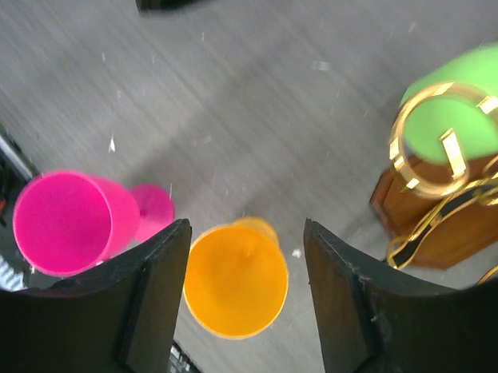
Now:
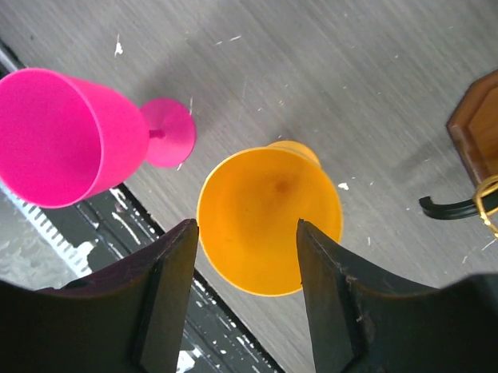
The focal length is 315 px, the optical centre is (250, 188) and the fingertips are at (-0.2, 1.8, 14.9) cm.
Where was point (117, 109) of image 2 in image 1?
[120, 196]
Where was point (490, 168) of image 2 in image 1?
[404, 235]
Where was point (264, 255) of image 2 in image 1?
[232, 308]
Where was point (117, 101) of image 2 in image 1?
[120, 190]
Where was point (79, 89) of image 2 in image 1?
[97, 185]
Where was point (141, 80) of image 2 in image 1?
[129, 170]
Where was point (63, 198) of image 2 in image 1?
[74, 266]
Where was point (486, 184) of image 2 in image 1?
[393, 247]
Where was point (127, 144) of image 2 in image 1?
[126, 223]
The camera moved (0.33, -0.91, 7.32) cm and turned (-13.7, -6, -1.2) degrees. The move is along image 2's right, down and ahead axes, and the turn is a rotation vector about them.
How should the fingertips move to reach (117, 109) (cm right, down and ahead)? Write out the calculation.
Match in image 1: (120, 196)
Lens distortion: small
With the camera's turn undone = (120, 196) rotated by (13.7, 6, 1.2) degrees = (155, 118)
Shift in x = 155 - 117 = 38 px
Pixels from centre = 155 - 250 = -95 px
Depth = (focal length * move right - pixels from centre * move ahead) / shift = (315 * 0.33 - (-95) * 7.32) / 38 = (103.95 - (-695.4)) / 38 = 799.35 / 38 = 21.0 cm
Right of the camera ~ -9.0 cm
Down from the camera ~ -5.4 cm
From the fingertips = (right, down, depth) - fingertips = (-9.0, -5.4, 21.0) - (-0.2, 1.8, 14.9) = (-8.8, -7.2, 6.1) cm
Is that point where the fingertips would close? no
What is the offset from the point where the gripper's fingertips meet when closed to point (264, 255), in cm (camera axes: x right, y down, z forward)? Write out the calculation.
Match in image 1: (232, 308)
Lens distortion: small
With the camera's turn undone = (232, 308) rotated by (13.7, 6, 1.2) degrees = (264, 227)
Shift in y = 227 - 255 = -28 px
Pixels from centre = 227 - 188 = 39 px
Depth = (focal length * move down - pixels from centre * move ahead) / shift = (315 * (-0.91) - 39 * 7.32) / (-28) = (-286.65 - 285.48) / (-28) = -572.13 / (-28) = 20.4 cm
Right of the camera = (x - centre x) * depth / focal length = (264 - 250) * 20.4 / 315 = 0.9 cm
Down from the camera = (y - centre y) * depth / focal length = (255 - 188) * 20.4 / 315 = 4.3 cm
From the fingertips = (right, down, depth) - fingertips = (0.9, 4.3, 20.4) - (-0.2, 1.8, 14.9) = (1.1, 2.5, 5.5) cm
Is that point where the fingertips would close? no
